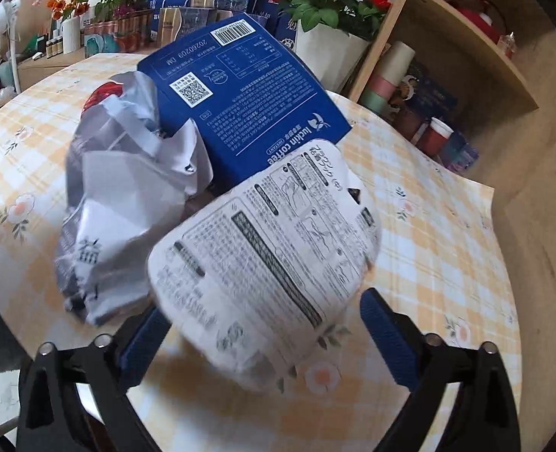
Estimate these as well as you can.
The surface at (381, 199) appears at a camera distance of two hundred seventy-two millimetres.
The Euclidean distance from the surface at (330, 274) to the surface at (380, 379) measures ninety-six millimetres.
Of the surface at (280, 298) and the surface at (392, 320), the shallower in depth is the surface at (392, 320).
